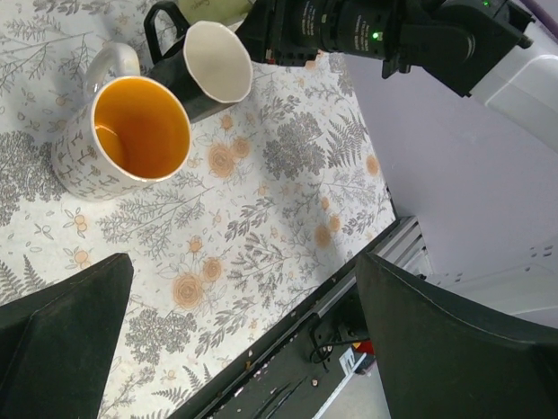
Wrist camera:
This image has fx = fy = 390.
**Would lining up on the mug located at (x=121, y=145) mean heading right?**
No.

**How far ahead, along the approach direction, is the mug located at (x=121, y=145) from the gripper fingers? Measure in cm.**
22.6

